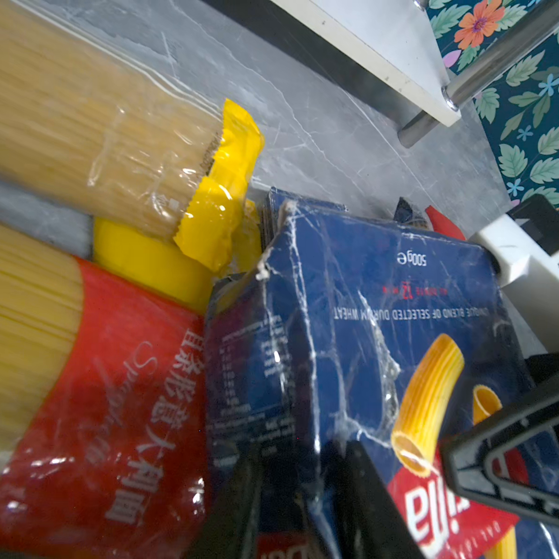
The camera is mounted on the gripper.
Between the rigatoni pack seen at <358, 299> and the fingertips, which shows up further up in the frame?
the rigatoni pack seen at <358, 299>
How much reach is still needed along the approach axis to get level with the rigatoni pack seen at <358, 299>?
2.9 cm
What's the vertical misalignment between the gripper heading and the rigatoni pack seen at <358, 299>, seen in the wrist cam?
3.6 cm up
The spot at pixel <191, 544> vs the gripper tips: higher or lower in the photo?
lower
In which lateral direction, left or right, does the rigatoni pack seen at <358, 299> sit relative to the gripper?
right
